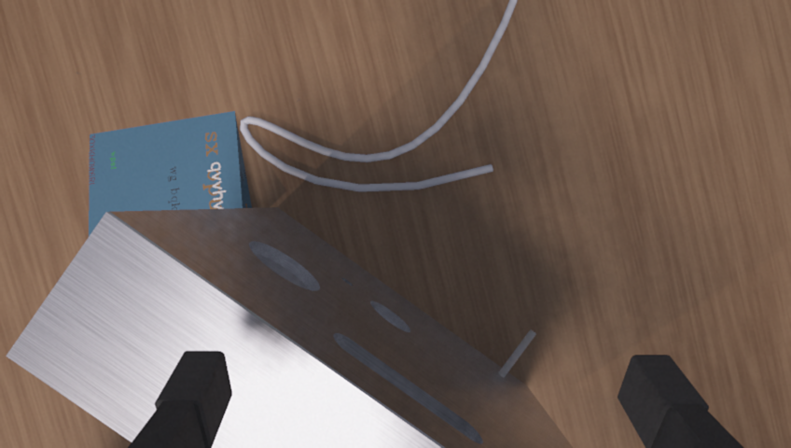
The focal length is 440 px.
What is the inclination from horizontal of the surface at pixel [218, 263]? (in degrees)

90 deg

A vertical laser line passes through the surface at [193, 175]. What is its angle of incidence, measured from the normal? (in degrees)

16 deg

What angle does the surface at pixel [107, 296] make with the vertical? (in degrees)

90 deg

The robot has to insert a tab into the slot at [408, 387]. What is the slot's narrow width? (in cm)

1.4 cm

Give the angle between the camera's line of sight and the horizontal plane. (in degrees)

87 deg

